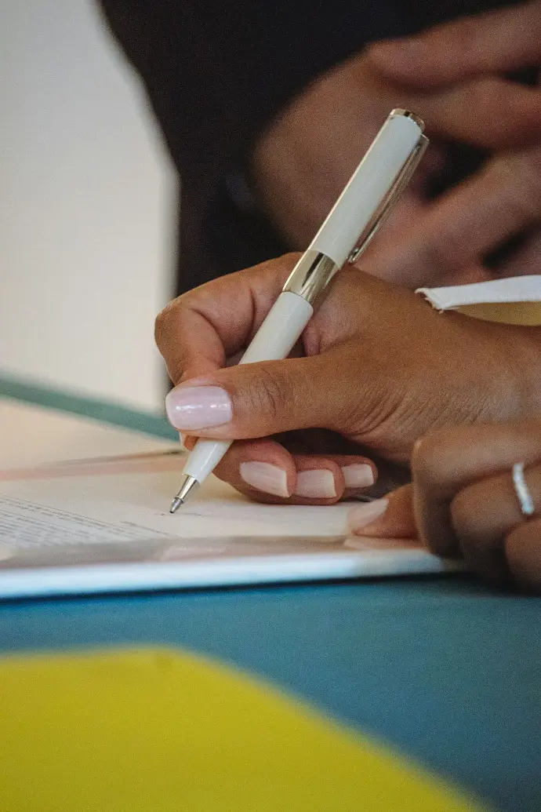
Of the two, the pen barrel at 259,350 and the spot at pixel 174,572, which is closest to the camera?
the spot at pixel 174,572
Which object, the white pen at 326,262 or the spot at pixel 487,35, has more distance to the camera?
the spot at pixel 487,35
So how far away from us is the spot at pixel 432,573 in this picture? Answer in centimetres. A rough figure will do.
26 cm
